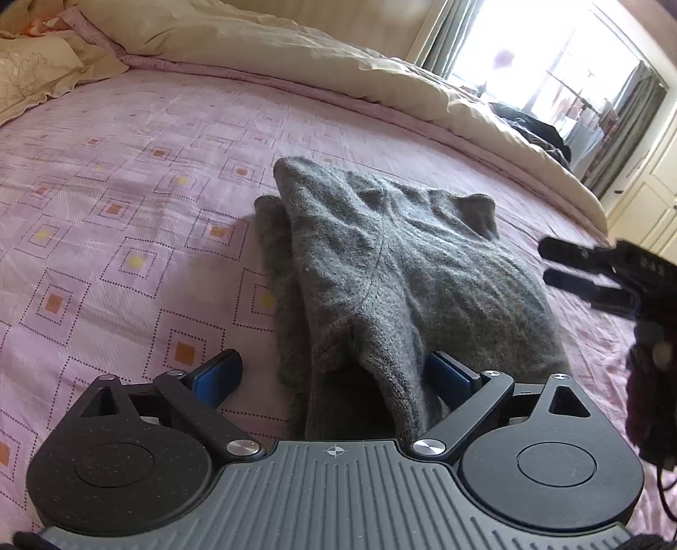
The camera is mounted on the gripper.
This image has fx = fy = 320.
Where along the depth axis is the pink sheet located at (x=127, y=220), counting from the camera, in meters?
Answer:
0.169
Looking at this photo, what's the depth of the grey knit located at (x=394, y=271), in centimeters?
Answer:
14.8
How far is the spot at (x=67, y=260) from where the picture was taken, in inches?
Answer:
5.2
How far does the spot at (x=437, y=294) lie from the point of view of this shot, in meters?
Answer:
0.154
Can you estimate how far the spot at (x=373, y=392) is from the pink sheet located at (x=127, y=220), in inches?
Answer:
7.0
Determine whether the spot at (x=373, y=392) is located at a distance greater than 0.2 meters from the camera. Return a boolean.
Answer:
false
